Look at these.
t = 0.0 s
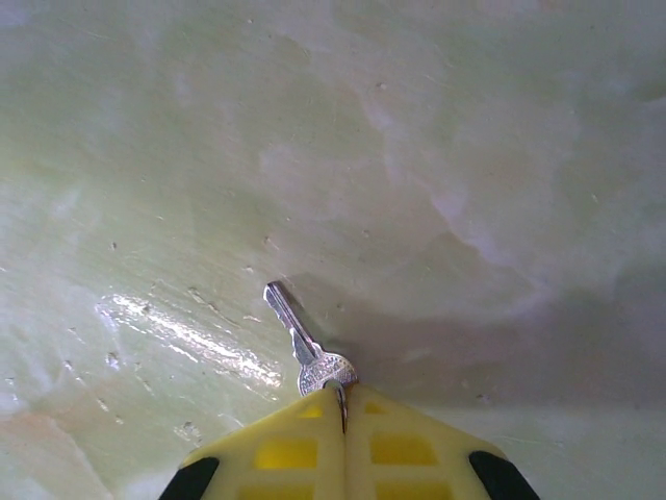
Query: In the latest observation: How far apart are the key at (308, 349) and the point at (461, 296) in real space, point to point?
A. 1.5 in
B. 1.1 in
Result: A. 1.5 in
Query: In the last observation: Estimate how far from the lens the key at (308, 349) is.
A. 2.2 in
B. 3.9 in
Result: B. 3.9 in
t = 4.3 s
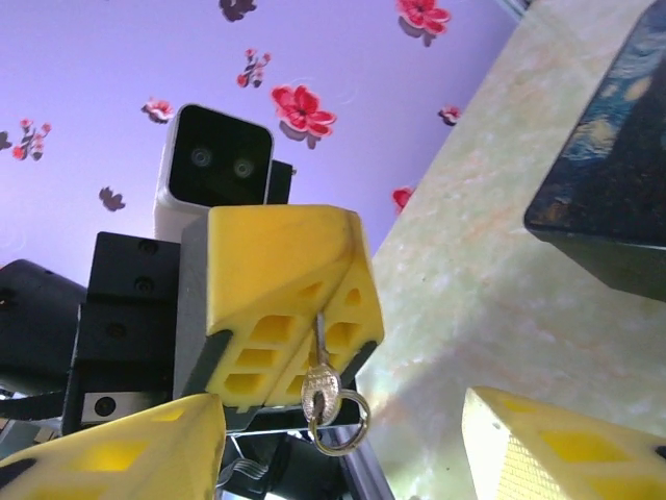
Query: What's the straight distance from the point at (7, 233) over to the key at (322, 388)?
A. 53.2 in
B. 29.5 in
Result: B. 29.5 in
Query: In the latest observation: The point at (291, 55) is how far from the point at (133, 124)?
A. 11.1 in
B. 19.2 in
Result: A. 11.1 in
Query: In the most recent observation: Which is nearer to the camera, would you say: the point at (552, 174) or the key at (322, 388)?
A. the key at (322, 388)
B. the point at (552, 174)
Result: A. the key at (322, 388)
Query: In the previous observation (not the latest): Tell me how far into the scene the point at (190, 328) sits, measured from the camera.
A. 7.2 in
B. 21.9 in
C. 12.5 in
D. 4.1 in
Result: D. 4.1 in
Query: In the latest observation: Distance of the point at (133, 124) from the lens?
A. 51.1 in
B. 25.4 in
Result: B. 25.4 in
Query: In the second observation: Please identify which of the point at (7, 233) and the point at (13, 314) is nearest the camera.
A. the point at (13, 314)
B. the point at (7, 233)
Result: A. the point at (13, 314)
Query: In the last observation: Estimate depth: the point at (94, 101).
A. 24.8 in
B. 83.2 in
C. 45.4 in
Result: A. 24.8 in
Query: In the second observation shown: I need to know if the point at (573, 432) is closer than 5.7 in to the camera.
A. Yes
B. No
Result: A. Yes
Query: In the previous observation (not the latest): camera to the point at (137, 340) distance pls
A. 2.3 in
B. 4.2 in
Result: B. 4.2 in
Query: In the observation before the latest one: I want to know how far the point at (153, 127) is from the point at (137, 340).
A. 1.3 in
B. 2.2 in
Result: B. 2.2 in
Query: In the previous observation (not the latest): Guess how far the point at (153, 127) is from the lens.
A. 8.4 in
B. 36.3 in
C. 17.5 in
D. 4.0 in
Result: D. 4.0 in
